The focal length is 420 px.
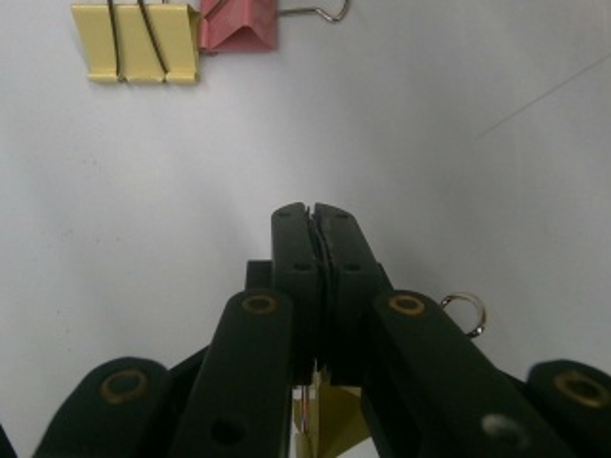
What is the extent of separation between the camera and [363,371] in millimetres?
82

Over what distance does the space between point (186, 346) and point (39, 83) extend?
11.9cm

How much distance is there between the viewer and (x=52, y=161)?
0.510 feet

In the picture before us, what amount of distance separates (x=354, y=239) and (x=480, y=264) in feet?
0.264

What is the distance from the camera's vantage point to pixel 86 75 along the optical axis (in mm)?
150

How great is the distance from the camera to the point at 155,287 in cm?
15.4

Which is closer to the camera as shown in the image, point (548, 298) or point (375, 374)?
point (375, 374)

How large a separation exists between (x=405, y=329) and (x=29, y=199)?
154 millimetres

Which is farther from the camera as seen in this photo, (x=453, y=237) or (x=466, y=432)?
(x=453, y=237)

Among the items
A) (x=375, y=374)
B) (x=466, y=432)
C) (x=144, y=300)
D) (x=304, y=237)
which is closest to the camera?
(x=466, y=432)

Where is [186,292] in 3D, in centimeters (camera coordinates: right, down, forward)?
(-4.5, 2.4, 15.4)

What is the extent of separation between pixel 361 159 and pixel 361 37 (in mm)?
47

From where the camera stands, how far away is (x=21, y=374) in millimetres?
152

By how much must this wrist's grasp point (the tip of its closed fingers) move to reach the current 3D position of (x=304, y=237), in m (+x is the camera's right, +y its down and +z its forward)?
(-0.001, -0.005, -0.016)

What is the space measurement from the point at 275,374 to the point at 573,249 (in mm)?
140

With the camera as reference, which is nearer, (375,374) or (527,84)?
(375,374)

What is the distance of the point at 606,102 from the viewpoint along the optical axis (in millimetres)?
157

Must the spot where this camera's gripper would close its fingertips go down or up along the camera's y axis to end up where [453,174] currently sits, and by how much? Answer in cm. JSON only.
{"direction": "up", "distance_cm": 2.6}

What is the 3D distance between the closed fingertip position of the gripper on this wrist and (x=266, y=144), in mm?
61

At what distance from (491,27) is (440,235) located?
0.080 meters

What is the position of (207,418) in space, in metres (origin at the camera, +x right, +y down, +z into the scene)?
(-0.012, 0.023, 0.049)

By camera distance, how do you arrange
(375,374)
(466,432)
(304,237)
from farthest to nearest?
(304,237) > (375,374) > (466,432)

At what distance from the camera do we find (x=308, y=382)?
0.283 ft

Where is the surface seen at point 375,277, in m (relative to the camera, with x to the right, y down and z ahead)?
(0.013, 0.009, 0.081)

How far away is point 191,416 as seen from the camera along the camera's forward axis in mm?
50

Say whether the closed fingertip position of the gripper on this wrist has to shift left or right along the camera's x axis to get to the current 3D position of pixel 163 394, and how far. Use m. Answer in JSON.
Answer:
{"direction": "left", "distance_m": 0.020}

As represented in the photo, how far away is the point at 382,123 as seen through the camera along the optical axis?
0.157 metres
